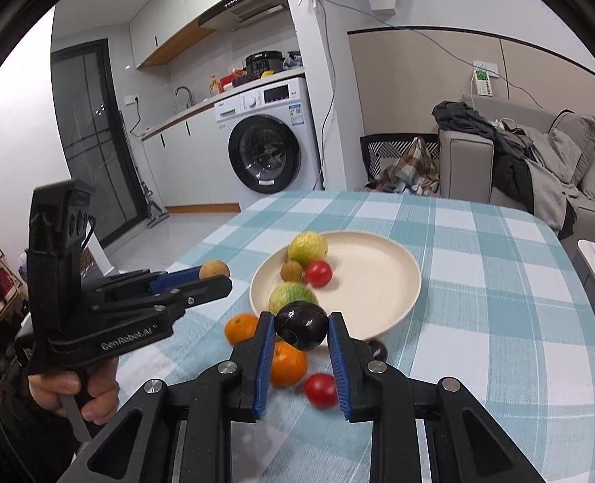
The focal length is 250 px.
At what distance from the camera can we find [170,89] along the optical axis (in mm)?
2035

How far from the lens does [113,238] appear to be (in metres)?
1.904

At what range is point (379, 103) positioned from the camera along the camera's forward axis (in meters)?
1.414

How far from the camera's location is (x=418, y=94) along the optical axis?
124.4cm

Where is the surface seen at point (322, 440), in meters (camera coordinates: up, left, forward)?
(-0.151, -0.019, 0.143)

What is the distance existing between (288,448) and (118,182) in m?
2.546

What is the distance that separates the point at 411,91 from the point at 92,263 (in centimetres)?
230.4

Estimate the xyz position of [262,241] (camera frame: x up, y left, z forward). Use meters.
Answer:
(0.000, 0.062, 0.437)

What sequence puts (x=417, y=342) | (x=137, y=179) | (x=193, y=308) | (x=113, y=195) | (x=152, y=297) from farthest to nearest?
(x=137, y=179) > (x=113, y=195) > (x=193, y=308) > (x=417, y=342) > (x=152, y=297)

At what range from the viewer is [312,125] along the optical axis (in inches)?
47.07

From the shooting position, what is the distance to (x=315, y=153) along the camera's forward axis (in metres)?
1.260

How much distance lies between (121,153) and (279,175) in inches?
67.74

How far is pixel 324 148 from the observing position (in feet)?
4.049

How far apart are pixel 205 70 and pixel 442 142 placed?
2082 mm

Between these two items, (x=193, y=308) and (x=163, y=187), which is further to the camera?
(x=163, y=187)

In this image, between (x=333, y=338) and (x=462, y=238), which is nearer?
(x=333, y=338)

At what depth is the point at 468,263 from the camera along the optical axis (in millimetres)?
280

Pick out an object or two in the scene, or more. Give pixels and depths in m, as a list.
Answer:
- red tomato (320, 389): 0.162 m
- dark purple plum (301, 325): 0.113 m
